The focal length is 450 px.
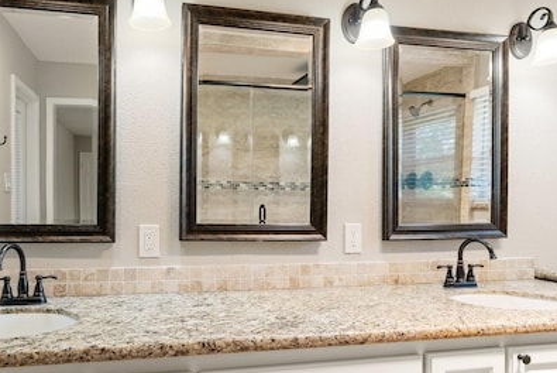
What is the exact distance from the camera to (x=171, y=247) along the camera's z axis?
5.40 feet

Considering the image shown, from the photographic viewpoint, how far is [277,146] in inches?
69.5

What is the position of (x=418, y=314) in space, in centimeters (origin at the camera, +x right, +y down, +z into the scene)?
(40, 38, 138)

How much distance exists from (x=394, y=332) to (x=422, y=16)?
141 centimetres

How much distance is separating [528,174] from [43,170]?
2.02 metres

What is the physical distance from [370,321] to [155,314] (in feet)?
1.99

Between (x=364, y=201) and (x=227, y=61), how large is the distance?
30.5 inches

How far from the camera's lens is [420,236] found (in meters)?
1.95

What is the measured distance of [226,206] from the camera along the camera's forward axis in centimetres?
170

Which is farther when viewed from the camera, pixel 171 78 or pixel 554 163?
pixel 554 163

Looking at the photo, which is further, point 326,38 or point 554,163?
point 554,163

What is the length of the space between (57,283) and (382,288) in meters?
1.22

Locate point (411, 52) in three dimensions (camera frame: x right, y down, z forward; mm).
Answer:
(536, -546, 1997)

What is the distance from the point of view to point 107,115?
157 cm

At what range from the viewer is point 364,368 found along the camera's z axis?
3.94 feet

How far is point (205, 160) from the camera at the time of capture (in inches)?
65.9

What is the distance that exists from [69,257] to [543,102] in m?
2.12

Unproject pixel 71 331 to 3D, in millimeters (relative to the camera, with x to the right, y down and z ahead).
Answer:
(-515, 359, 1058)

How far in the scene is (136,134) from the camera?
5.33 ft

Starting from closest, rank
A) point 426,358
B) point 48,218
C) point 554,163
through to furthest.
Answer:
1. point 426,358
2. point 48,218
3. point 554,163

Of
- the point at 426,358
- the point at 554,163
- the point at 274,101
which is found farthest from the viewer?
the point at 554,163

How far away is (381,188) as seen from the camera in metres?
1.92

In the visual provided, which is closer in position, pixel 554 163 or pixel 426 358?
pixel 426 358
